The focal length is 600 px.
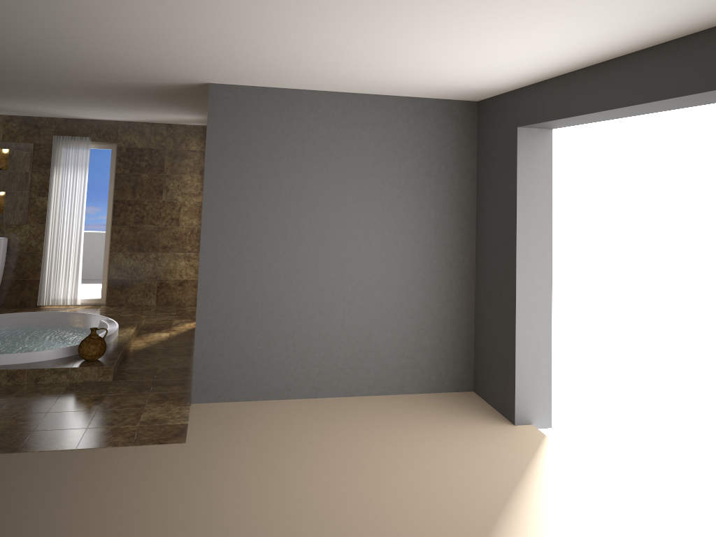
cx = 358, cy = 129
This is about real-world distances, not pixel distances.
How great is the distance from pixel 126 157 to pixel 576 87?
640 cm

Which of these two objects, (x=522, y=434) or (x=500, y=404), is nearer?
(x=522, y=434)

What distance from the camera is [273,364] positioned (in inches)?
189

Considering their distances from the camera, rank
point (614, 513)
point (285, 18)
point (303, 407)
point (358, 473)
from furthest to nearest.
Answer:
1. point (303, 407)
2. point (358, 473)
3. point (614, 513)
4. point (285, 18)

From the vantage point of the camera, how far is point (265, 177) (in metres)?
4.92

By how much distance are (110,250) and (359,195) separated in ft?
15.3

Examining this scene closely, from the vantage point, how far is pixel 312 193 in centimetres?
500

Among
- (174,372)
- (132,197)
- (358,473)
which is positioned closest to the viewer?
(358,473)

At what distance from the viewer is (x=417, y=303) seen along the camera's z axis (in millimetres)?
5114

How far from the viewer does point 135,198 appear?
8280 millimetres

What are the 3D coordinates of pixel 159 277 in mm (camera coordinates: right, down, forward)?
(-2711, 2021, 8265)

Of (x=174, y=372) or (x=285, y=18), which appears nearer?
(x=285, y=18)

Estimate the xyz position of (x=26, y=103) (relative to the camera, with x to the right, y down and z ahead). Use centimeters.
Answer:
(-365, -29, 665)

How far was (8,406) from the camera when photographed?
176 inches

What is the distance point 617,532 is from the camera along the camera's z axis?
3.07 metres

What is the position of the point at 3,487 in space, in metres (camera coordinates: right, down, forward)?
(-1.95, 1.96, 3.32)

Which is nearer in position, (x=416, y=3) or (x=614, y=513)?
(x=416, y=3)

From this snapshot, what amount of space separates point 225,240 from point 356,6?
2.76 m

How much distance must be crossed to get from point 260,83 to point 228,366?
2.24 m

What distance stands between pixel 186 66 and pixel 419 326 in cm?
285

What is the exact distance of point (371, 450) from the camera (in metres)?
3.93

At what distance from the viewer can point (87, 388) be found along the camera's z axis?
491cm

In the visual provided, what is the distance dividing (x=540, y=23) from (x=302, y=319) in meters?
3.16
